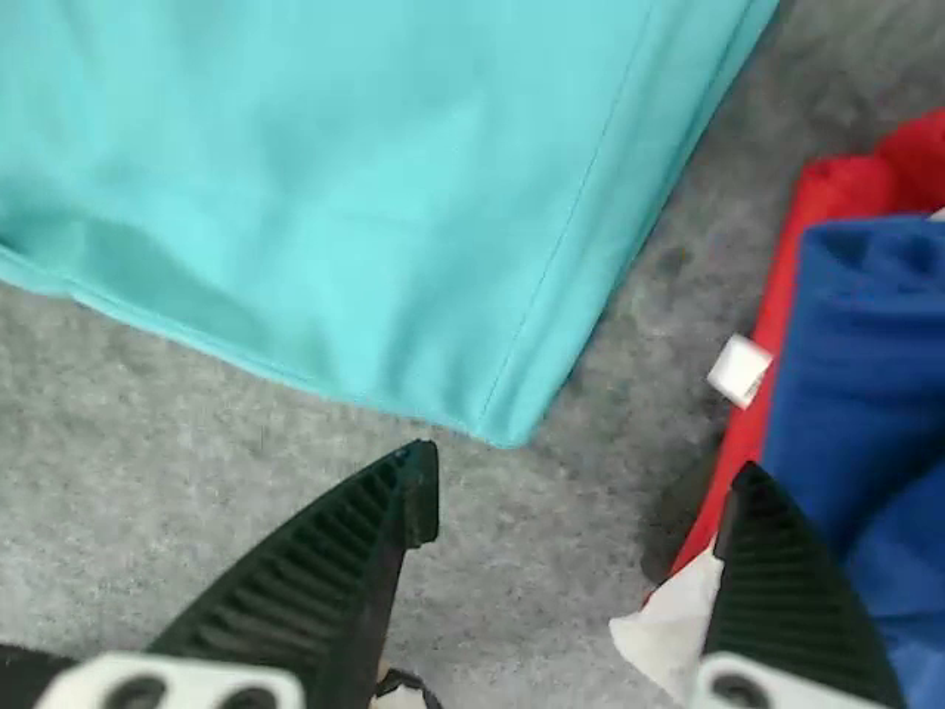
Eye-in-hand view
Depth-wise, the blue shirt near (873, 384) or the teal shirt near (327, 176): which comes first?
The blue shirt

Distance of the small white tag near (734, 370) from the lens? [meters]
0.182 meters

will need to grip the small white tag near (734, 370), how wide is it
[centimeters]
1.3 centimeters

